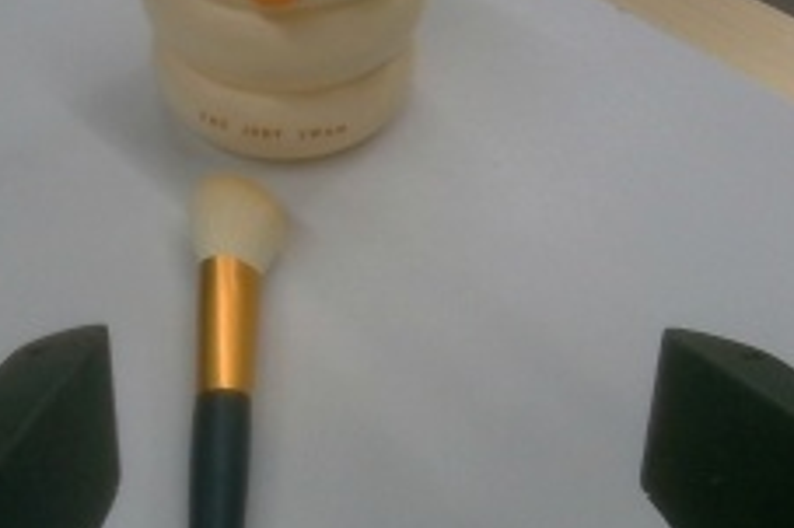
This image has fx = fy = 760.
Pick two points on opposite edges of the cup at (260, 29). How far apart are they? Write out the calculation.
Actual size ≈ 9.1 cm
Edge pixels: (152, 29), (414, 29)
Size in pixels = 414 − 152 = 262 px
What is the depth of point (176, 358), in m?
0.242
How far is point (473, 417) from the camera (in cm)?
23.4
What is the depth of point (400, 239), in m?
0.272
